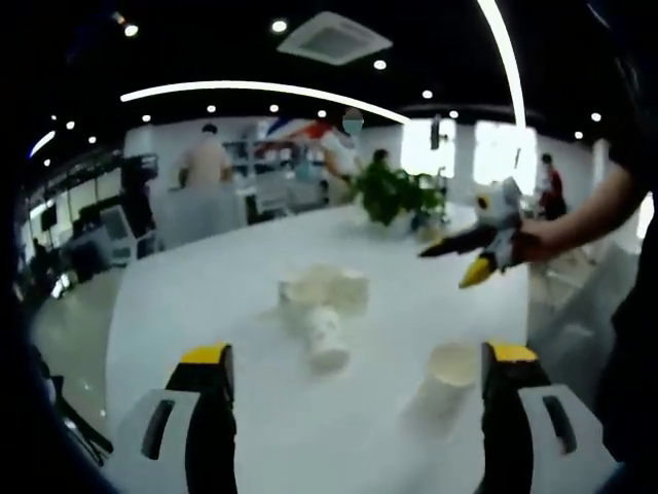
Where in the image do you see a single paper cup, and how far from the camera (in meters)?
[449,379], 0.195 meters

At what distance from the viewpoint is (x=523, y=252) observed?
10.78 inches

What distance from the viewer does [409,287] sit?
0.54 metres

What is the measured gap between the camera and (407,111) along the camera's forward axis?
471.9 centimetres

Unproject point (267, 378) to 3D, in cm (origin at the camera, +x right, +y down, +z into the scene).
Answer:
(-12.9, 19.2, 28.0)

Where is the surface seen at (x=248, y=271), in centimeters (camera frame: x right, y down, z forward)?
(-31.0, 5.4, 60.6)

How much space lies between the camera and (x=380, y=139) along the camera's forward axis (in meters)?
5.71

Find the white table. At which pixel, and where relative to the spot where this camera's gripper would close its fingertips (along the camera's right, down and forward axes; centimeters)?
(207, 300), offset (-35.9, 6.6, 32.9)

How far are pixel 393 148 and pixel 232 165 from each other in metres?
4.20

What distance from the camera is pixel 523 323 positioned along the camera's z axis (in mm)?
365

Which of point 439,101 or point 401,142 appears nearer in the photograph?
point 439,101

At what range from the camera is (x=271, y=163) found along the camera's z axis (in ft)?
15.53

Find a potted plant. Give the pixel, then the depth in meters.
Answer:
[395,192], 0.761 meters

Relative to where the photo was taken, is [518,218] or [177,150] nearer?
[518,218]

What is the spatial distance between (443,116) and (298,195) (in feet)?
13.74

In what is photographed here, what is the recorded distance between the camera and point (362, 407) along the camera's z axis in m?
0.24

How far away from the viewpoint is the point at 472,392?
0.24m

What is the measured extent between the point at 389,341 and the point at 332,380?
0.13 meters

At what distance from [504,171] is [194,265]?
5.36m

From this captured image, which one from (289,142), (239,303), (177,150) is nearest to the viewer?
(239,303)
